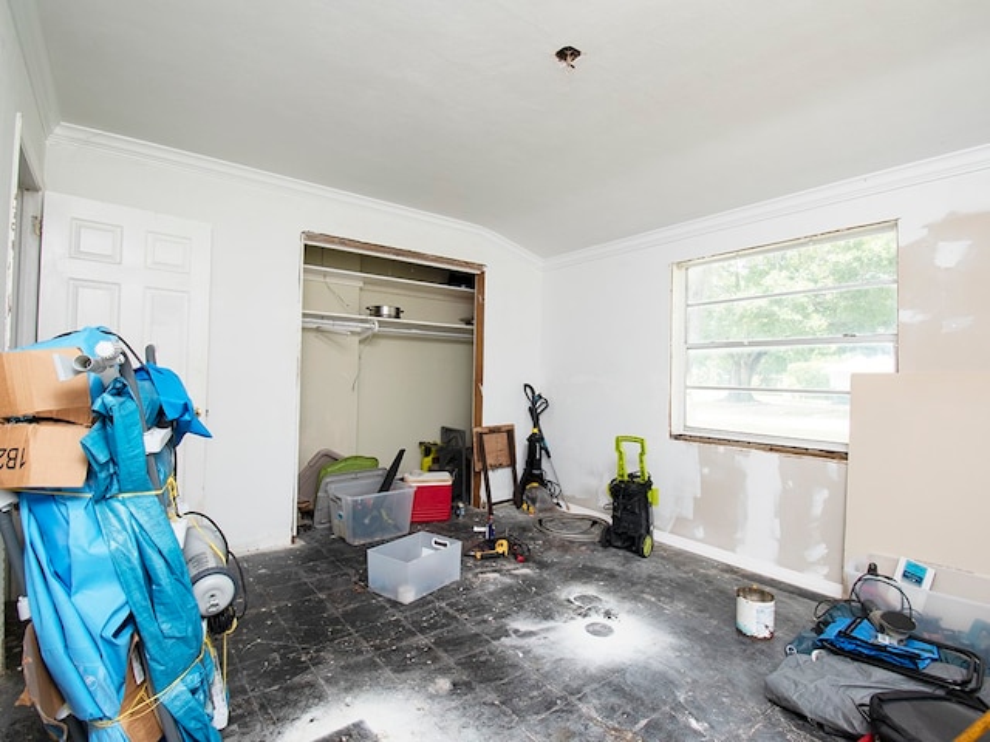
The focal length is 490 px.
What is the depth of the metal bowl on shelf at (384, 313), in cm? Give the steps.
Edges: (365, 308), (404, 312)
Physical span ≈ 35.0 cm
Apparent span = sqrt((404 - 365)^2 + (312 - 308)^2) = 39 px
Distance = focal length * physical span / apparent span = 490 * 35.0 / 39 = 439.7 cm
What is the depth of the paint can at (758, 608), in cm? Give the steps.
Edges: (755, 584), (755, 639)
Physical span ≈ 26.3 cm
Apparent span = 639 - 584 = 55 px
Distance = focal length * physical span / apparent span = 490 * 26.3 / 55 = 234.3 cm
